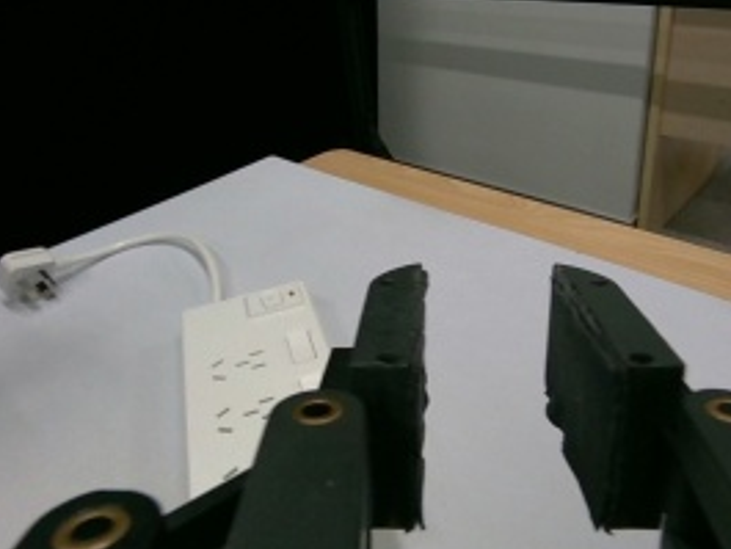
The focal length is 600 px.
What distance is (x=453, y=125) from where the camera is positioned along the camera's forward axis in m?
1.750

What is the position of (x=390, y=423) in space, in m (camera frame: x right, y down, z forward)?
(0.003, 0.019, 0.076)

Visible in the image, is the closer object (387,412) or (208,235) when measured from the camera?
(387,412)

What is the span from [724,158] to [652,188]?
61.5 centimetres

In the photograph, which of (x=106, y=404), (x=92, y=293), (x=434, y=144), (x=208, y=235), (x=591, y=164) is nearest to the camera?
(x=106, y=404)

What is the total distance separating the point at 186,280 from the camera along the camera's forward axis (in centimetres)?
50.6

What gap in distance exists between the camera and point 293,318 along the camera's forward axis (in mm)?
396

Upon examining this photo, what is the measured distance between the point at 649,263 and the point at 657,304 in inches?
3.38

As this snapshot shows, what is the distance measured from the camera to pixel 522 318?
40.0 centimetres

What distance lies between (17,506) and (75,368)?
113mm

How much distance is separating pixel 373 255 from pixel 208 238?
16.4 centimetres

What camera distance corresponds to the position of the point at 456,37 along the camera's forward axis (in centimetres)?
163.2

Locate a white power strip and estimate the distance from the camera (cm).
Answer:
(244, 376), 35.4 cm

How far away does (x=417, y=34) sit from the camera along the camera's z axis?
172.0cm

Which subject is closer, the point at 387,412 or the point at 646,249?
the point at 387,412

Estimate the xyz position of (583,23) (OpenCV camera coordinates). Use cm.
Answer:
(51.9, -59.9, 137.3)

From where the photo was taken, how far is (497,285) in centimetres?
43.8

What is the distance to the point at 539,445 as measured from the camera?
307 mm
